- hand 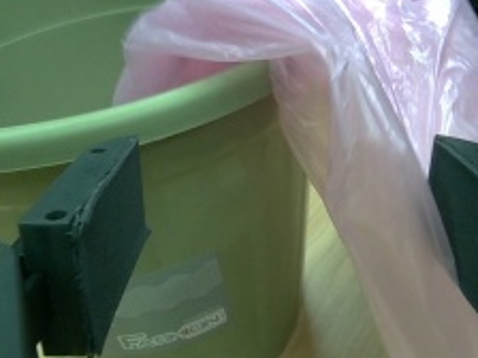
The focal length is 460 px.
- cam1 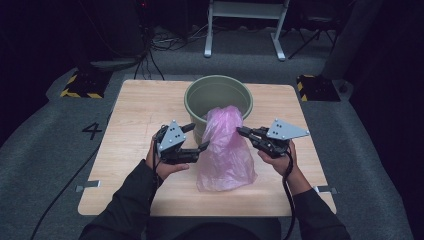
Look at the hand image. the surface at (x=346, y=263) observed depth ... 330 mm
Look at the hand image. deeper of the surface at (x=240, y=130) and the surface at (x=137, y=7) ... the surface at (x=137, y=7)
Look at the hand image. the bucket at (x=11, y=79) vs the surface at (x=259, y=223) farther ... the bucket at (x=11, y=79)
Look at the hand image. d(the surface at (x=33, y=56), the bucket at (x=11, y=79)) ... 20 mm
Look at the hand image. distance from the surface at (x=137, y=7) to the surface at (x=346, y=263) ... 226 mm
